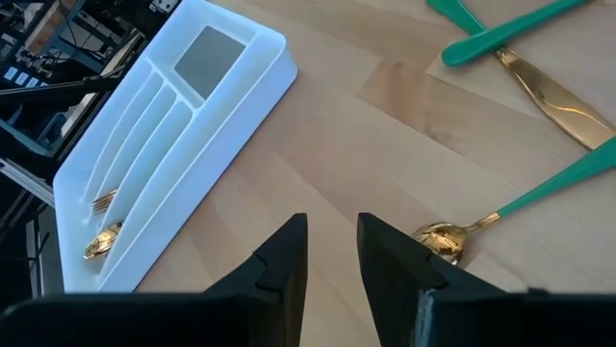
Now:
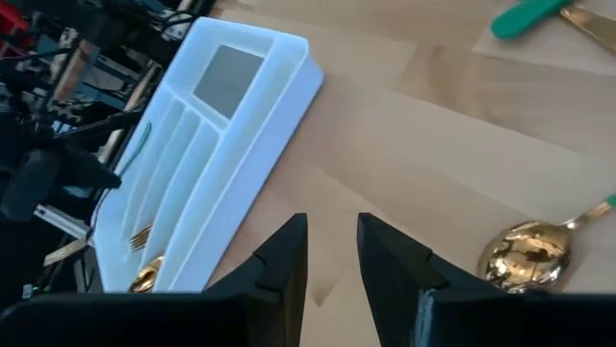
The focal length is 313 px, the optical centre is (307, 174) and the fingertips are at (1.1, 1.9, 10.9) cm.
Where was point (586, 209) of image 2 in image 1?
[482, 217]
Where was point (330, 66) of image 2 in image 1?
[304, 65]
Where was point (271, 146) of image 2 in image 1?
[240, 130]
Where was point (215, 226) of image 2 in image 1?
[178, 198]
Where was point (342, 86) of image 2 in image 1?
[312, 84]
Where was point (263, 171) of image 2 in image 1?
[230, 152]
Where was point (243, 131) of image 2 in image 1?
[216, 112]
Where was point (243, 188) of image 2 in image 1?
[209, 165]
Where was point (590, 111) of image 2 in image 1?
[502, 138]
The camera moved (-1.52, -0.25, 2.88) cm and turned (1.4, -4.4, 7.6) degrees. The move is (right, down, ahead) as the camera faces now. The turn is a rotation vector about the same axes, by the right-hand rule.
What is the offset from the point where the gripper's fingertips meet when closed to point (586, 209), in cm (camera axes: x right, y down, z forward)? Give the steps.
Same point in image 1: (482, 217)
Lens distortion: small
Without the rotation = (482, 217) rotated by (-1.4, 4.4, -7.6) degrees = (521, 201)
Disparity in x = 521 - 586 = -65 px
Pixels from centre = 521 - 307 = 214 px
Depth = (focal length * move right - pixels from centre * move ahead) / disparity = (313 * (-1.52) - 214 * 2.88) / (-65) = (-475.76 - 616.32) / (-65) = -1092.08 / (-65) = 16.8 cm
Right of the camera = (x - centre x) * depth / focal length = (586 - 307) * 16.8 / 313 = 15.0 cm
Down from the camera = (y - centre y) * depth / focal length = (209 - 174) * 16.8 / 313 = 1.9 cm
Offset = (right, down, depth) - fingertips = (15.0, 1.9, 16.8) - (1.1, 1.9, 10.9) = (13.9, 0.0, 5.9) cm
Between the fingers? no
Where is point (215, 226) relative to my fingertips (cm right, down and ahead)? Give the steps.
Same point in image 1: (178, 198)
Lens distortion: small
Without the rotation = (178, 198) rotated by (-1.4, 4.4, -7.6) degrees = (210, 220)
Disparity in y = 220 - 226 = -6 px, too small to triangulate
Depth by eye: about 32.8 cm
Right of the camera = (x - centre x) * depth / focal length = (215 - 307) * 32.8 / 313 = -9.6 cm
Down from the camera = (y - centre y) * depth / focal length = (226 - 174) * 32.8 / 313 = 5.4 cm
Offset = (right, down, depth) - fingertips = (-9.6, 5.4, 32.8) - (1.1, 1.9, 10.9) = (-10.7, 3.5, 21.9) cm
Between the fingers? no
